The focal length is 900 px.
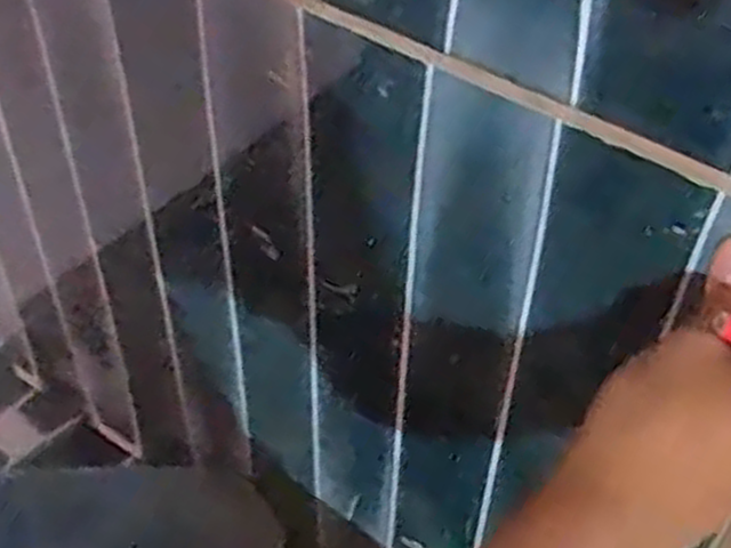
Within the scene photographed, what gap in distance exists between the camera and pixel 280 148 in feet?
1.592

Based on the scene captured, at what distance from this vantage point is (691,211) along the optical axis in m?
0.347

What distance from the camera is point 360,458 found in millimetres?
622

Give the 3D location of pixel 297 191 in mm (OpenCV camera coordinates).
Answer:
(-35, -45, 498)

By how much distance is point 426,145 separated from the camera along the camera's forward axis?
0.422 m

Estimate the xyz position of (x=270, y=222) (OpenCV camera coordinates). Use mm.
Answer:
(-53, -30, 533)

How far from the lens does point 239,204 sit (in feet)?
1.742

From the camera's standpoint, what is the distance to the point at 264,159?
49.7cm

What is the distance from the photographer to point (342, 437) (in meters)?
0.622

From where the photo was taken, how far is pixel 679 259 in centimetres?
36.4

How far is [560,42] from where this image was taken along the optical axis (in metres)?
0.366

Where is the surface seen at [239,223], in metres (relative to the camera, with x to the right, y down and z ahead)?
(-0.072, -0.030, 0.546)

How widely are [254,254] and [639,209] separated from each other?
0.879 ft
